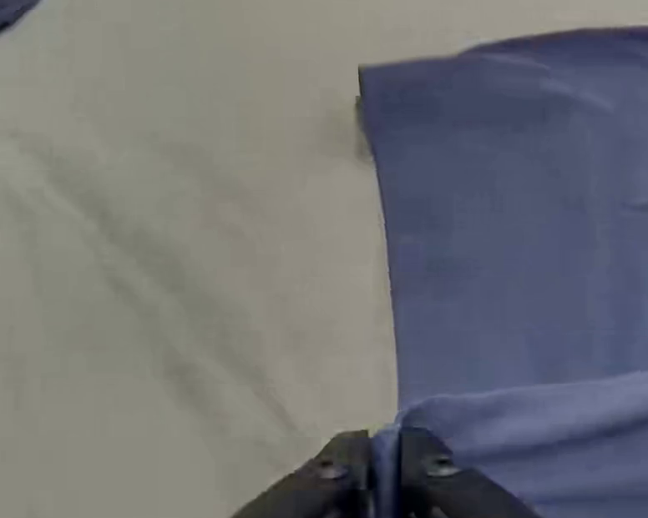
[request] The surface at <245, 446> closer than 100 mm to the lens?
[reply] no
[request] Find the distance between the surface at <498, 340> and the camera.
[reply] 149 mm
[request] What is the distance between the camera and the surface at <570, 276>?
[reply] 154 mm
